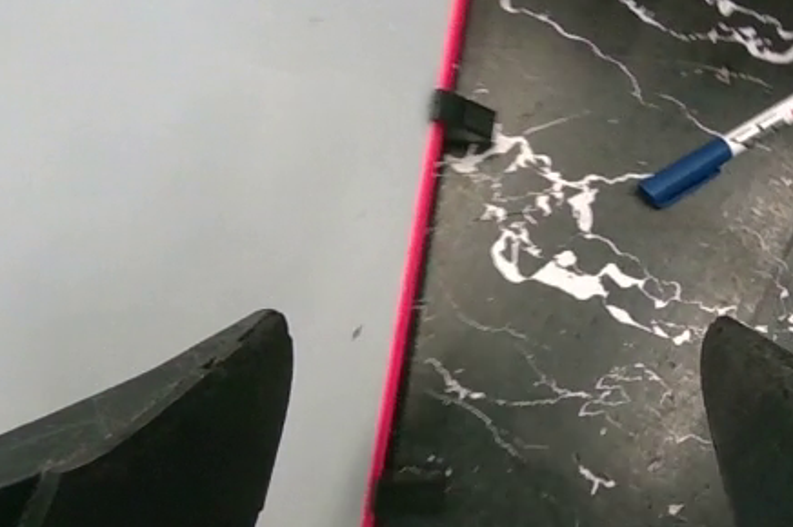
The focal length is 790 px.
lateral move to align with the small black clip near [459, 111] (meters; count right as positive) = -0.016
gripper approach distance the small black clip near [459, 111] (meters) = 0.154
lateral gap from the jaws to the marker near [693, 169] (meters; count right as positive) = 0.082
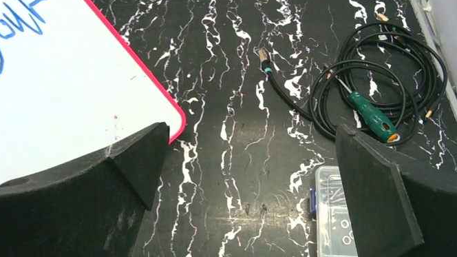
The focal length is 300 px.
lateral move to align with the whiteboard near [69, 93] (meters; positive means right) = -0.207
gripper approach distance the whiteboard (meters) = 0.132
